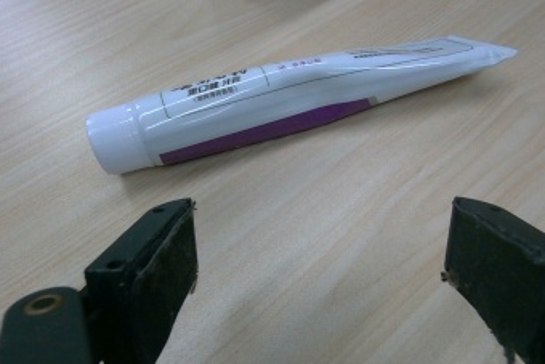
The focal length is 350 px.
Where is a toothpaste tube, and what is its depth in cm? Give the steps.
Position in the image: (292, 100)
Edge pixels: (92, 145), (494, 45)
Size in pixels = √((494 - 92)² + (145 - 45)²) = 414 px
Physical size ≈ 19.1 cm
Distance from the camera = focal length × physical size / size in pixels = 350 × 19.1 / 414 = 16.1 cm
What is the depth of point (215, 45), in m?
0.21
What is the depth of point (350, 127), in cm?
17.2
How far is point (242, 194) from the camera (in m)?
0.15
